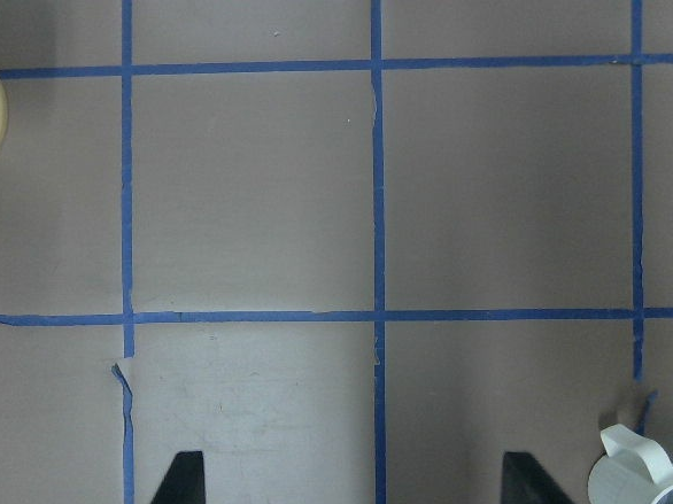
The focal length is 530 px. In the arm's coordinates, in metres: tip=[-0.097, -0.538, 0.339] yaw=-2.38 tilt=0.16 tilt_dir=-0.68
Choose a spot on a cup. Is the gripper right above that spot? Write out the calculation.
Cup: pixel (631, 481)
Where the gripper would land: (333, 354)
Gap right in the image ≈ 0.241 m
Gap up in the image ≈ -0.102 m
Image right, in the arm's axes = (cos(yaw), sin(yaw)) = (cos(-2.38), sin(-2.38)) = (-0.724, -0.690)
Image up, in the arm's axes = (-sin(yaw), cos(yaw)) = (0.690, -0.724)
Move = gap right × image right + gap up × image up = 0.241 × (-0.724, -0.690) + (-0.102) × (0.690, -0.724) = (-0.245, -0.092) m
Target = tip + move = (-0.097, -0.538) + (-0.245, -0.092) = (-0.342, -0.630) m
Length of the move = √((-0.245)² + (-0.092)²) = 0.262 m
Lined up (within 0.02 m)? 0.262 ≥ 0.02, so no
